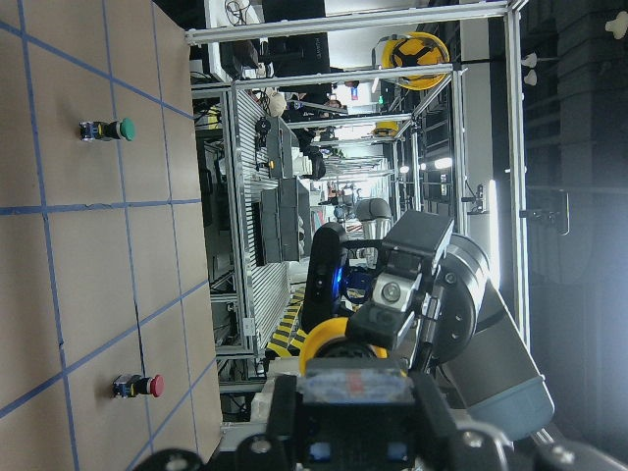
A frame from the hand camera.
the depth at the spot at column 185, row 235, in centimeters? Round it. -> 119
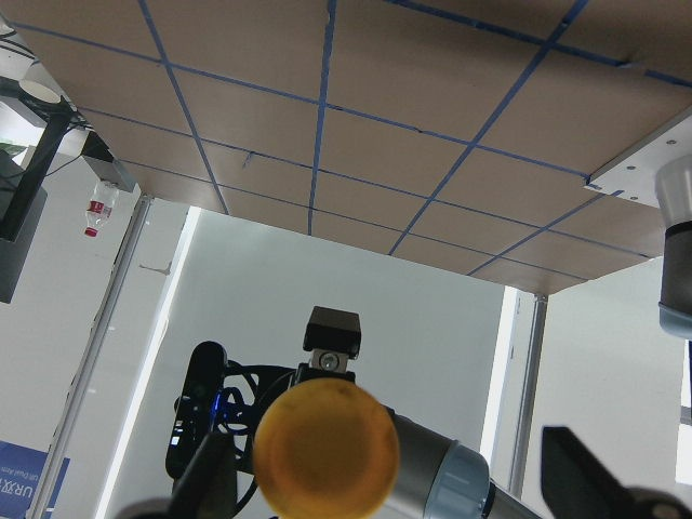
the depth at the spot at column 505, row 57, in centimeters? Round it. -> 57
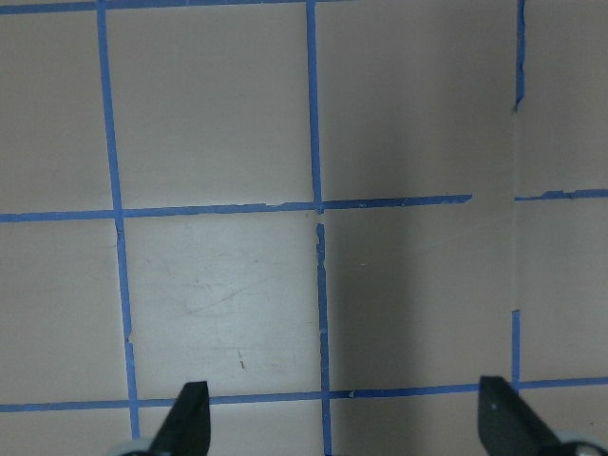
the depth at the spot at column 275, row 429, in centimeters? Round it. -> 56
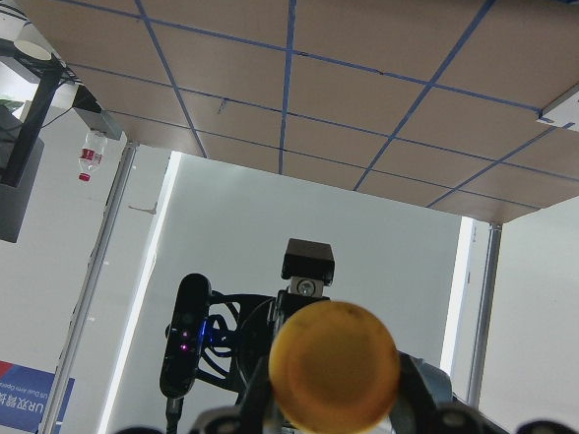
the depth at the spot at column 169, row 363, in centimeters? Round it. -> 32
